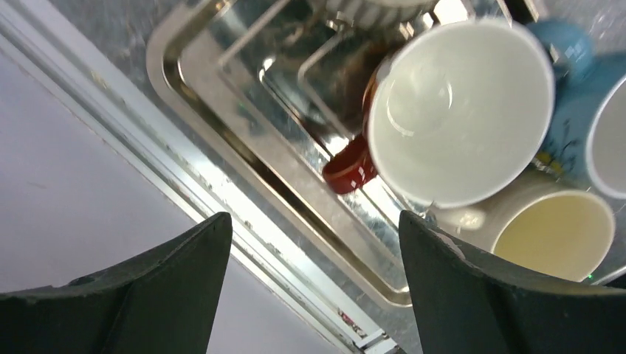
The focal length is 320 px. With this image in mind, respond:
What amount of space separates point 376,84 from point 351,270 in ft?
0.656

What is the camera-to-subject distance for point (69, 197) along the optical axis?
0.776ft

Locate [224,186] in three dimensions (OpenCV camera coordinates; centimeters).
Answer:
(-8.4, 0.8, 28.4)

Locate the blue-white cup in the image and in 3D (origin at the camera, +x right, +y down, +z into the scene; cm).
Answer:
(583, 111), at (14.5, -3.6, 17.2)

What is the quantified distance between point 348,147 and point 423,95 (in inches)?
3.19

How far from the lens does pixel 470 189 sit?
8.27 inches

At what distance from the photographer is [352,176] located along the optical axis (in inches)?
8.11

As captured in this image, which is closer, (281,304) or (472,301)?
(472,301)

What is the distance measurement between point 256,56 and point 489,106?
168mm

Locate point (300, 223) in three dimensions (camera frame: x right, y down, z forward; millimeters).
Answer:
(-16, 42, 297)

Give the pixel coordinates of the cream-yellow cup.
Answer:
(551, 236)

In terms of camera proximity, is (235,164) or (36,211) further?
(235,164)

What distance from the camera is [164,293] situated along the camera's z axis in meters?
0.083

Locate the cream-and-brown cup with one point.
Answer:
[457, 103]

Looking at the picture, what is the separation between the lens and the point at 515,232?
11.49 inches

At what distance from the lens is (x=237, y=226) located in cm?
31.6

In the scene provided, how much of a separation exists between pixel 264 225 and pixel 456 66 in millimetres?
207

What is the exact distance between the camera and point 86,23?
223mm

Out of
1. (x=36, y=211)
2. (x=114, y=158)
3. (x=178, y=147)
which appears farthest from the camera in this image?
(x=114, y=158)

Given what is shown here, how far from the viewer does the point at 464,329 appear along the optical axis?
8.2 cm
